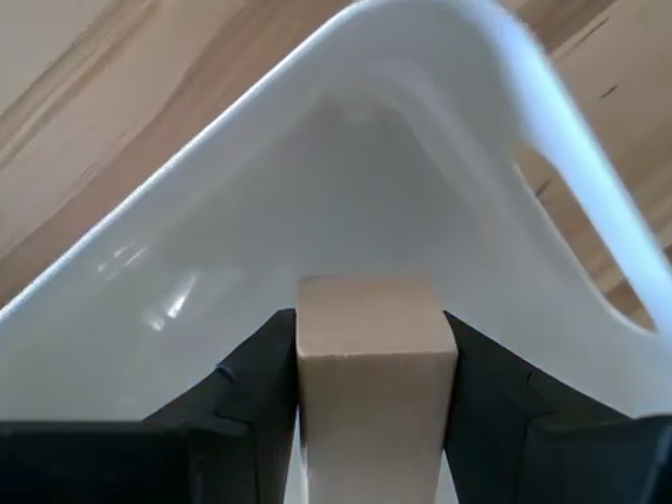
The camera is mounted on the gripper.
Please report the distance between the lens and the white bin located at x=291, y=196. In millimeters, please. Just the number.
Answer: 157
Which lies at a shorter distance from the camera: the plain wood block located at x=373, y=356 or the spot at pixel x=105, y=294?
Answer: plain wood block located at x=373, y=356
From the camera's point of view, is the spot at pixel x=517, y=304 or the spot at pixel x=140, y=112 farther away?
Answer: spot at pixel x=517, y=304
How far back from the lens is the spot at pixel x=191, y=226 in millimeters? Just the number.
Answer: 157
